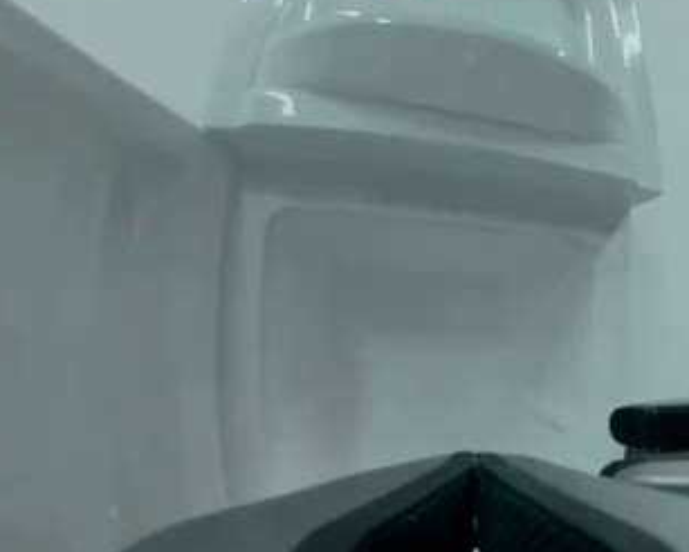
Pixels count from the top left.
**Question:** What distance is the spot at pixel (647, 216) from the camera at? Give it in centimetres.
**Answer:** 42.9 cm

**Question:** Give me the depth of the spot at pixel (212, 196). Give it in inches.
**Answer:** 7.9 in

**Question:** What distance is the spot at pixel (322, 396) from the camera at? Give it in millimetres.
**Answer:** 355 mm

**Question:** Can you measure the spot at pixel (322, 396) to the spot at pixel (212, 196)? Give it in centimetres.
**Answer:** 23.3 cm

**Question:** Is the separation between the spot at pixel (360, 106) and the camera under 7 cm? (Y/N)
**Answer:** N

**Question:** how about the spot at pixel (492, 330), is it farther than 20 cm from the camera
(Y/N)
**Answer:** Y

